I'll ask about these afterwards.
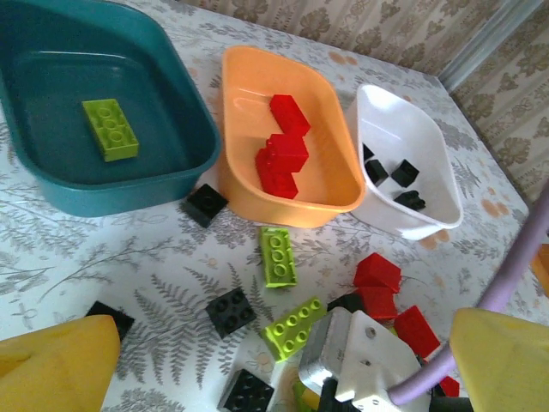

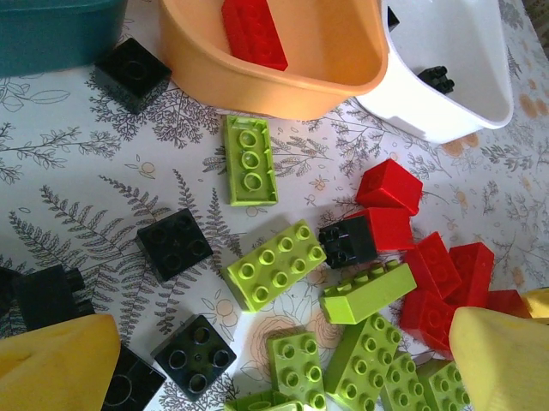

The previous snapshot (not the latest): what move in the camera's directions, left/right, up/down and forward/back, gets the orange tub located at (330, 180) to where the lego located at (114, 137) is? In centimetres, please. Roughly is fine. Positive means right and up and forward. [-23, 4, -10]
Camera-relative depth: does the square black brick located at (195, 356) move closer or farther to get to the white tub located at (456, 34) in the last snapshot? farther
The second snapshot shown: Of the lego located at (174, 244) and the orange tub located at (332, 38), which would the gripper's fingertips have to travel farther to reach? orange tub
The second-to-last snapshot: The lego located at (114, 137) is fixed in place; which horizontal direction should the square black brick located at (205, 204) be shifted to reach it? left
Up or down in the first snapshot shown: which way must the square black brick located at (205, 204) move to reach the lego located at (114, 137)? up
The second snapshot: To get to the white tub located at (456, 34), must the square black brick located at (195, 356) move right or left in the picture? right
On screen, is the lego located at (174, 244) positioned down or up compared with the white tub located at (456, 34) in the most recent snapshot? down
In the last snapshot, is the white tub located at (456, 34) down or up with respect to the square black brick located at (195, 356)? up
